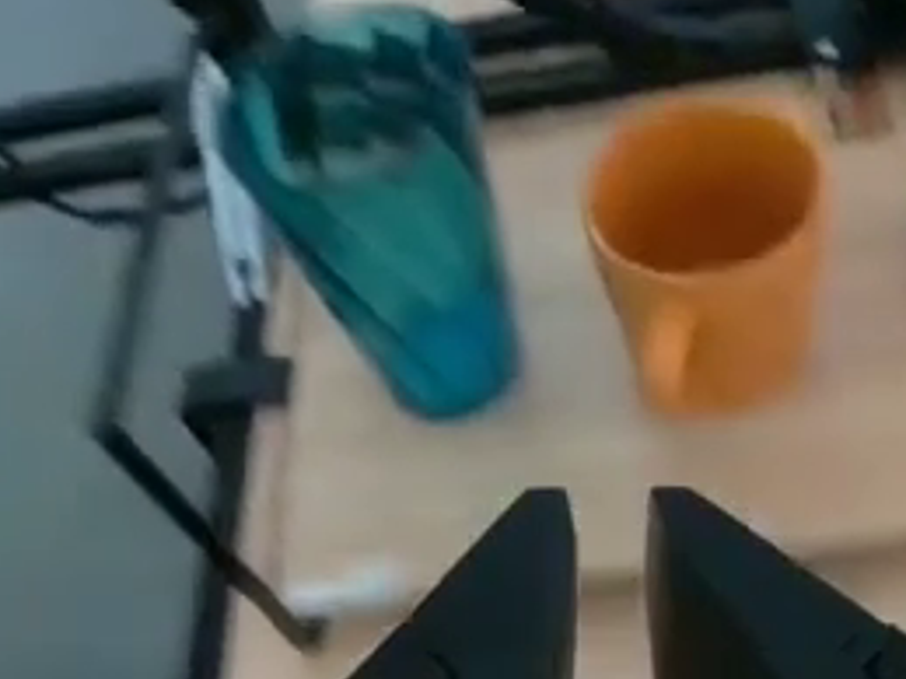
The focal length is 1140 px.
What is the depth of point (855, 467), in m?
0.426
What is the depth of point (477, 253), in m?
0.421
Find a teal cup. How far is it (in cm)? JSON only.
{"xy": [386, 208], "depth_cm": 38.6}
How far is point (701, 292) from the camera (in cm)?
37.9
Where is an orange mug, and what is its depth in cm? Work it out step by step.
Location: (708, 243)
Edge pixels: (706, 96), (706, 414)
Span in pixels = 414 − 96 = 318 px
Actual span ≈ 12.2 cm
Depth = focal length × actual span / span in pixels = 1140 × 12.2 / 318 = 43.7 cm
